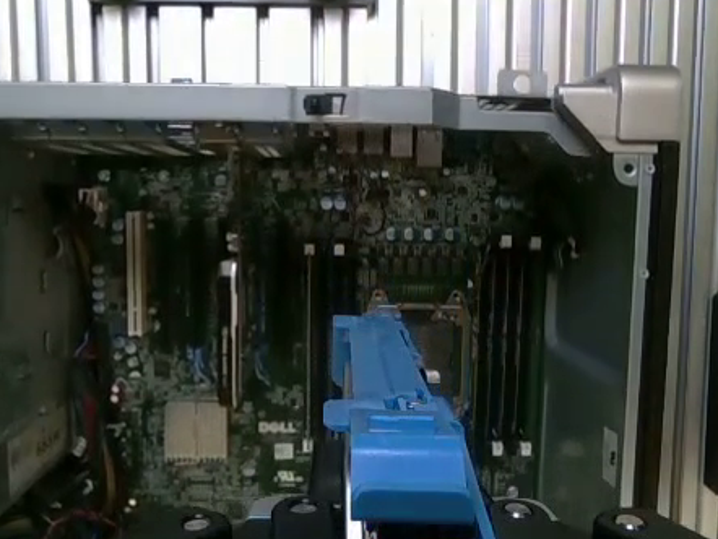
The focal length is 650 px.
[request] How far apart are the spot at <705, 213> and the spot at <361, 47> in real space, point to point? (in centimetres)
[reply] approximately 28.6 centimetres
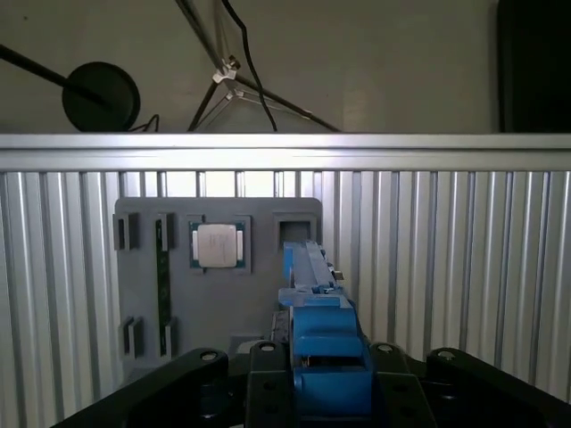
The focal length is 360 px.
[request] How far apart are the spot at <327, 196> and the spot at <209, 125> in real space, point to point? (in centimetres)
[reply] approximately 87.3 centimetres
